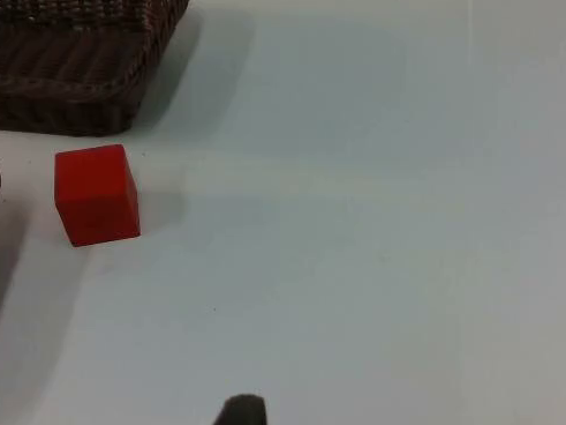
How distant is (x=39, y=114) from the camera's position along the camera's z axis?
0.570 m

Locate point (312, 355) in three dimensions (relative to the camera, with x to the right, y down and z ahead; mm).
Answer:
(19, 89, 436)

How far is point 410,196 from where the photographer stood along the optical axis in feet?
1.729

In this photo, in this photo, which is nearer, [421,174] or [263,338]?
[263,338]

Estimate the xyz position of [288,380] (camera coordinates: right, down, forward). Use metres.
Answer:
(0.003, 0.102, 0.424)

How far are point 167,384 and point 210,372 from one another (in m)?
0.027

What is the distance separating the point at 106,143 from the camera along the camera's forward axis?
58.5cm

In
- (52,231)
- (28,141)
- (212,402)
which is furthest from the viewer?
(28,141)

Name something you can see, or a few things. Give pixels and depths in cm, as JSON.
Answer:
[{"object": "red cube", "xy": [98, 194], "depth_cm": 47.3}, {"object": "white table", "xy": [414, 208], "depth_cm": 51.8}]

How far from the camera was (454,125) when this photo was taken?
580 mm

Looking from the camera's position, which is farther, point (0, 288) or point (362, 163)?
point (362, 163)

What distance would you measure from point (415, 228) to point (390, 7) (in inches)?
11.58

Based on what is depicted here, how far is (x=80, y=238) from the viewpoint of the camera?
0.501 metres

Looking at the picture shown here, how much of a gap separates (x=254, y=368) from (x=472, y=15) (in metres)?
0.435

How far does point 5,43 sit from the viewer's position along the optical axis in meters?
0.667

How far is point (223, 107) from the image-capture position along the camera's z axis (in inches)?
24.07

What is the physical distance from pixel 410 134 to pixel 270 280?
186 millimetres

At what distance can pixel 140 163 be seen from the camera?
56.7 centimetres
